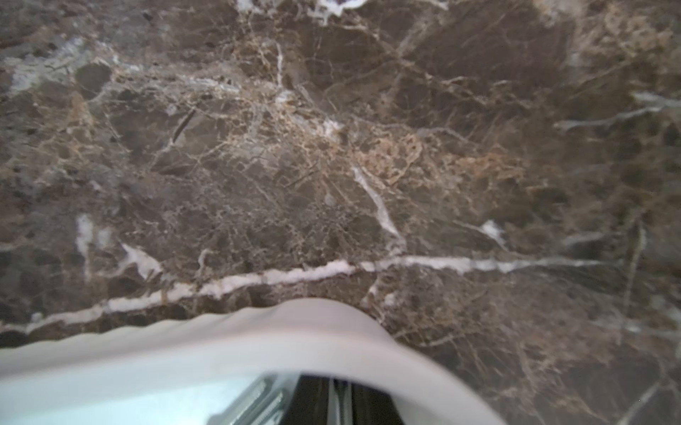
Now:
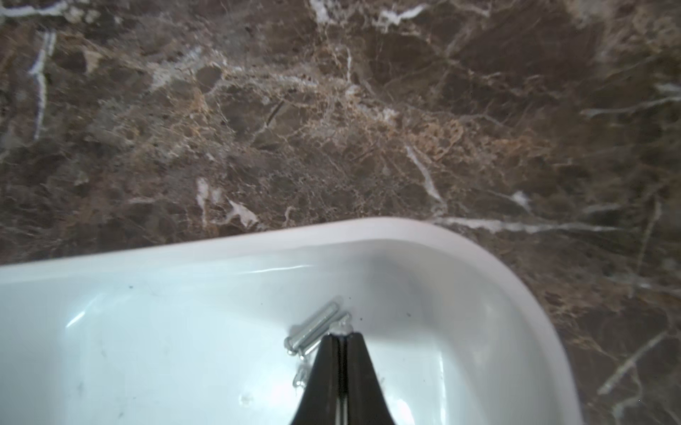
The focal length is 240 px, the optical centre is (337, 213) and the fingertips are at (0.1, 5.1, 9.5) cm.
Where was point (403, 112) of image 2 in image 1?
[349, 125]
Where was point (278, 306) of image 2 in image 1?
[190, 390]
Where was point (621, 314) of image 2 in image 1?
[610, 366]
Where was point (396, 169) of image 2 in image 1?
[342, 197]
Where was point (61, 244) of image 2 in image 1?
out of view
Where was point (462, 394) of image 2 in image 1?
out of view
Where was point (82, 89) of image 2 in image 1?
out of view
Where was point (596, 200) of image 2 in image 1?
[576, 229]
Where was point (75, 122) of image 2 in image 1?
out of view
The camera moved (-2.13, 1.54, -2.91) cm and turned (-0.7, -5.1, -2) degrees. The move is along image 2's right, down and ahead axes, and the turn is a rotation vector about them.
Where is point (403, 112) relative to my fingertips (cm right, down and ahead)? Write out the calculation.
Same point in image 1: (349, 125)
Lens distortion: small
Without the rotation = (349, 125) rotated by (0.7, 5.1, 2) degrees = (374, 122)
Disparity in x = 374 - 403 = -29 px
Pixels from centre = 374 - 337 = 37 px
Depth = (focal length × move right - pixels from centre × move ahead) / disparity = (240 × (-2.13) - 37 × (-2.91)) / (-29) = (-511.2 - (-107.67)) / (-29) = -403.53 / (-29) = 13.9 cm
Right of the camera ≈ 3.8 cm
Down from the camera ≈ -5.4 cm
Offset = (right, down, depth) - fingertips = (3.8, -5.4, 13.9) - (0.1, 5.1, 9.5) = (3.7, -10.5, 4.4) cm
Is that point where the fingertips would close? no
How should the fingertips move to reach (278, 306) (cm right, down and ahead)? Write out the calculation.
Same point in image 1: (190, 390)
Lens distortion: small
Without the rotation = (190, 390) rotated by (0.7, 5.1, 2) degrees = (213, 372)
Disparity in y = 372 - 306 = 66 px
Pixels from centre = 372 - 213 = 159 px
Depth = (focal length × move down - pixels from centre × move ahead) / disparity = (240 × 1.54 - 159 × (-2.91)) / 66 = (369.6 - (-462.69)) / 66 = 832.29 / 66 = 12.6 cm
Right of the camera ≈ -3.1 cm
Down from the camera ≈ 4.6 cm
Offset = (right, down, depth) - fingertips = (-3.1, 4.6, 12.6) - (0.1, 5.1, 9.5) = (-3.2, -0.5, 3.1) cm
Is that point where the fingertips would close? no
